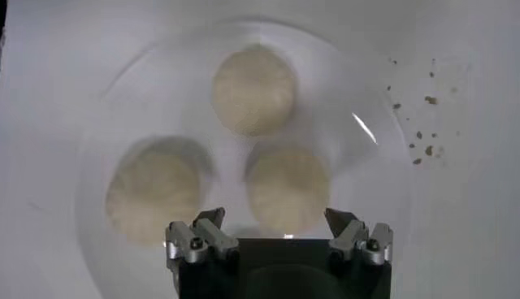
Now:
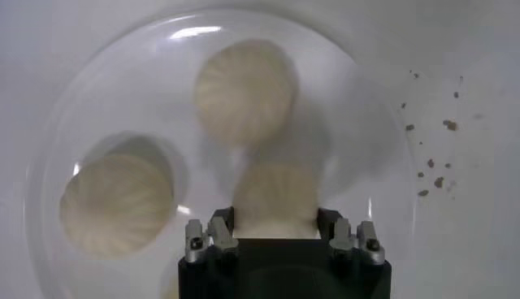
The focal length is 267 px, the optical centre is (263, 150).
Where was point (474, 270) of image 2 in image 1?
[470, 225]
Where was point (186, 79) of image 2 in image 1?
[204, 82]
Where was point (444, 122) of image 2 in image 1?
[425, 98]
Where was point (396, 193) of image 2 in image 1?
[393, 162]
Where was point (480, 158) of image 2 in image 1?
[460, 126]
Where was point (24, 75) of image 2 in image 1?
[65, 93]
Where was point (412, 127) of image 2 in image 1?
[399, 105]
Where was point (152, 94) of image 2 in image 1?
[176, 98]
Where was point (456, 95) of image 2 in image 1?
[431, 75]
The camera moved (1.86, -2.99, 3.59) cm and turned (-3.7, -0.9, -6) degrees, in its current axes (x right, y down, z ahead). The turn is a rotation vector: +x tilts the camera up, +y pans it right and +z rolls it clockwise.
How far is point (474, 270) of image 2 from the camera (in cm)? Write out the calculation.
In image 1: (470, 225)
Lens distortion: small
Without the rotation = (470, 225) rotated by (3.7, 0.9, 6) degrees = (465, 229)
Parallax in y = 229 − 270 = -41 px
Pixels from centre = 229 − 150 = 79 px
Depth = (focal length × move down − pixels from centre × move ahead) / parallax = (267 × (-2.99) − 79 × 3.59) / (-41) = (-798.33 − 283.61) / (-41) = -1081.94 / (-41) = 26.4 cm
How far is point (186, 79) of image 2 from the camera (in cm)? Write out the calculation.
In image 1: (204, 82)
Lens distortion: small
Without the rotation = (204, 82) rotated by (3.7, 0.9, 6) degrees = (216, 58)
Parallax in x = 216 − 186 = 30 px
Pixels from centre = 216 − 263 = -47 px
Depth = (focal length × move right − pixels from centre × move ahead) / parallax = (267 × 1.86 − (-47) × 3.59) / 30 = (496.62 − (-168.73)) / 30 = 665.35 / 30 = 22.2 cm
